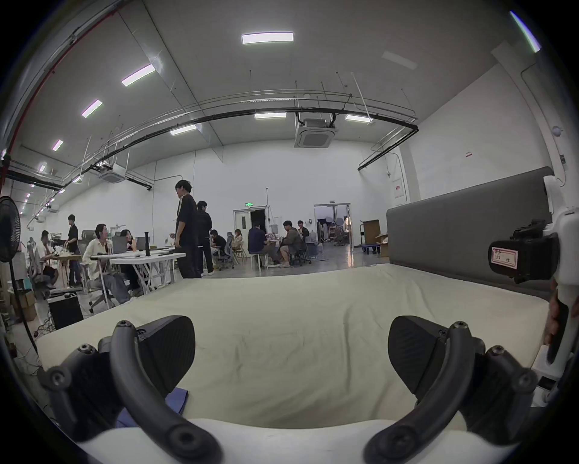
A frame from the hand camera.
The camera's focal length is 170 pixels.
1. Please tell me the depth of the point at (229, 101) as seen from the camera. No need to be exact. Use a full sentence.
The point at (229, 101) appears at a camera distance of 165 inches.
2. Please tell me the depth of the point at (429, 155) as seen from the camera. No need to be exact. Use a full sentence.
The point at (429, 155) appears at a camera distance of 208 inches.
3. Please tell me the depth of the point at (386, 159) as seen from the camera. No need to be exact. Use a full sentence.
The point at (386, 159) appears at a camera distance of 299 inches.
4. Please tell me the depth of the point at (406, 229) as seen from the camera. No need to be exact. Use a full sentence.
The point at (406, 229) appears at a camera distance of 46 inches.
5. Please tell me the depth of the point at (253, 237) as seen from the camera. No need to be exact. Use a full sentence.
The point at (253, 237) appears at a camera distance of 165 inches.
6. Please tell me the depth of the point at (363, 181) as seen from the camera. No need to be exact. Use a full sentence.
The point at (363, 181) appears at a camera distance of 297 inches.
